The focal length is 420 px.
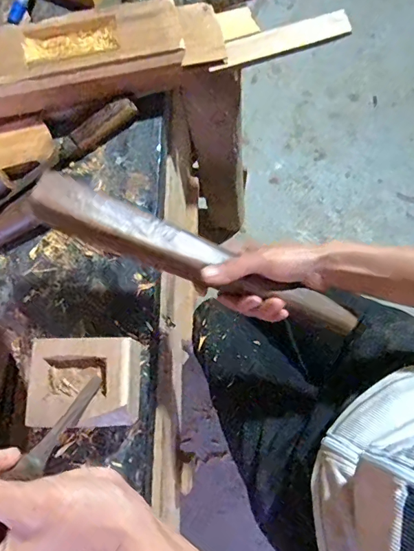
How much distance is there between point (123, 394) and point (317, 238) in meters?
0.898

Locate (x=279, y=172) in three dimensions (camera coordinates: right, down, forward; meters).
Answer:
(0.217, -0.309, 1.242)

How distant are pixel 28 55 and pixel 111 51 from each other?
0.322ft

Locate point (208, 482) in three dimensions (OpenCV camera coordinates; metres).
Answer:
(0.003, 0.343, 0.689)

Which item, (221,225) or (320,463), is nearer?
(320,463)

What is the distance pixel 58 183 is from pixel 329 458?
363 millimetres

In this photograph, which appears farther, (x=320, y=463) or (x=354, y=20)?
(x=354, y=20)

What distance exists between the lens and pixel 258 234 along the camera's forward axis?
1.181 m

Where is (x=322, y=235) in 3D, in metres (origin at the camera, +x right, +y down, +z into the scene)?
(0.324, -0.113, 1.170)

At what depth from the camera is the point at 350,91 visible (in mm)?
1290

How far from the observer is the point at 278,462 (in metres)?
0.500

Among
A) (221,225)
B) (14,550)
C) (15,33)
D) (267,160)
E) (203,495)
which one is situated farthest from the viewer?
(267,160)

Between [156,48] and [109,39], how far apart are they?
0.205ft

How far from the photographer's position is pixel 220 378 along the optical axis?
1.973 ft

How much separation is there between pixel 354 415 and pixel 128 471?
23.9cm

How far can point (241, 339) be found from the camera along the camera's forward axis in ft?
2.029

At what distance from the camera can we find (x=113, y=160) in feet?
1.747

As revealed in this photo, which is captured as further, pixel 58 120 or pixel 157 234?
pixel 58 120

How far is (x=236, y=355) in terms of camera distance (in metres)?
0.603

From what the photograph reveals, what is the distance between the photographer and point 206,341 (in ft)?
2.082

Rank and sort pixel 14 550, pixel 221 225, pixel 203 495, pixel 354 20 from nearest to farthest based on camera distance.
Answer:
1. pixel 14 550
2. pixel 203 495
3. pixel 221 225
4. pixel 354 20

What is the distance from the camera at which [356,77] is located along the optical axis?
1297 millimetres

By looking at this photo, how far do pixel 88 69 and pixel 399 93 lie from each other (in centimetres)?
117.2
